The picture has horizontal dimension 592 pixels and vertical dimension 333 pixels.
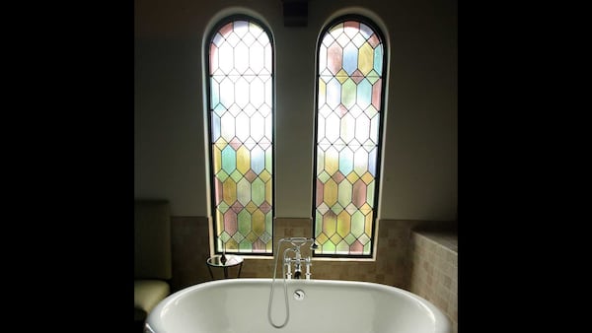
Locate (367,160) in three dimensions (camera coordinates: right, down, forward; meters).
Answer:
(0.51, -0.05, 2.18)

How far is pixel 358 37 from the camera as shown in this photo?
6.96 ft

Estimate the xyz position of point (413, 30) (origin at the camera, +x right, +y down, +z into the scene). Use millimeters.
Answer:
(774, -897, 2002)

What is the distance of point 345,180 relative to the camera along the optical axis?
2.20 m

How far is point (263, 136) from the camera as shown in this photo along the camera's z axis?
2178mm

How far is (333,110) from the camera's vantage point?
215cm

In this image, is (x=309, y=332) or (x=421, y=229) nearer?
(x=309, y=332)

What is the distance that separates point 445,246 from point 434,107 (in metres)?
0.91

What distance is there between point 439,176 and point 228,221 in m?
1.53

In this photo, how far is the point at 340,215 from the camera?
2.22 meters

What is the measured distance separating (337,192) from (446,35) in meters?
1.26

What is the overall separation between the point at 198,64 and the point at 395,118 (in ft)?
4.53

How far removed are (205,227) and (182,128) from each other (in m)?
0.71

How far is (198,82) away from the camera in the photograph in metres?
2.08

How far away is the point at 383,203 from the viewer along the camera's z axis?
212 cm

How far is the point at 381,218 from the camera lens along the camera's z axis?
2.13 metres

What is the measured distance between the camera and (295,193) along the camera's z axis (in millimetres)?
2117

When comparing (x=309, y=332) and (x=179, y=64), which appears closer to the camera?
(x=309, y=332)

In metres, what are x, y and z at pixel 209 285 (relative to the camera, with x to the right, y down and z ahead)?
(-0.50, 0.69, 1.76)

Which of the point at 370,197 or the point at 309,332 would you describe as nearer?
the point at 309,332

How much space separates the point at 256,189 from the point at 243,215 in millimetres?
216
